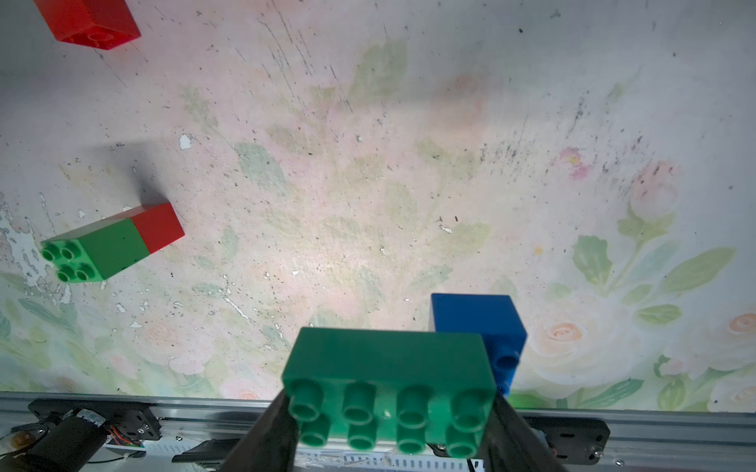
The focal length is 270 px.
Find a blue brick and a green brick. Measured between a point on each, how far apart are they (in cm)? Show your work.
Blue brick: at (486, 315), depth ≈ 9.4 cm
Green brick: at (350, 384), depth ≈ 7.3 cm
Offset across the image ≈ 4.7 cm
Depth offset = 9.4 - 7.3 = 2.1 cm
Straight-line distance = sqrt(offset across the image^2 + depth offset^2) = sqrt(4.7^2 + 2.1^2) = 5.1 cm
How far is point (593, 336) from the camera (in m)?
0.264
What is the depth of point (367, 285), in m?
0.265
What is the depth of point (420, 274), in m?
0.254
